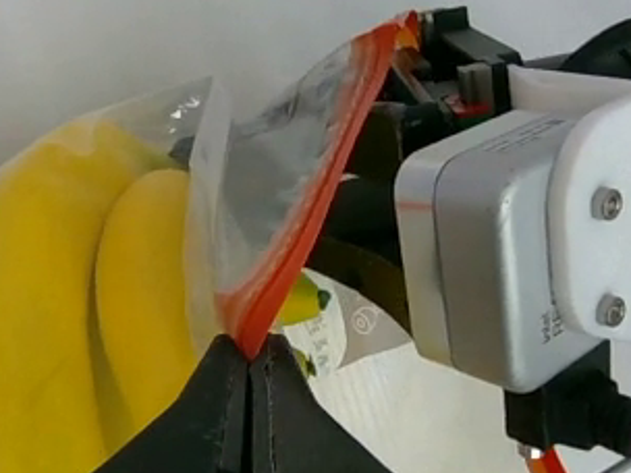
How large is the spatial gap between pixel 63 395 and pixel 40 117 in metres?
0.152

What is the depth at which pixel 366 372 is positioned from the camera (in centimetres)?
39.0

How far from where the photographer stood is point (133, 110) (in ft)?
1.107

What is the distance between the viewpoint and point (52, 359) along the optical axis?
0.225 m

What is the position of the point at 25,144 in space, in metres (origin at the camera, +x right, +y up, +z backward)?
(-0.121, 0.039, -0.331)

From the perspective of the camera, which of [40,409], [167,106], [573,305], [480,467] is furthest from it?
[480,467]

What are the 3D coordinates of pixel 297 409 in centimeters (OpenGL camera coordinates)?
(-0.2, -2.2, -10.4)

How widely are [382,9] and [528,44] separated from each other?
0.084 metres

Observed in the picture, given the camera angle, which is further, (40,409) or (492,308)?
(40,409)

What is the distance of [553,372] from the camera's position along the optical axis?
14.3 cm

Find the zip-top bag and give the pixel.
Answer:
[248, 169]

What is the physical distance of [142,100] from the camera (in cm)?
34.5

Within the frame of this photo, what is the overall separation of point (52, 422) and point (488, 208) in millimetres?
147

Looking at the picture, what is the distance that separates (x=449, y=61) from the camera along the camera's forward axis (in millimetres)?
236

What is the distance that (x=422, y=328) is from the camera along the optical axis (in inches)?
6.23

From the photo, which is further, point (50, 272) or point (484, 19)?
point (484, 19)

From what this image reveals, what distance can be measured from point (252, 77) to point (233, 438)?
0.962 ft

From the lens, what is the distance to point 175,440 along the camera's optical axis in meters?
0.093
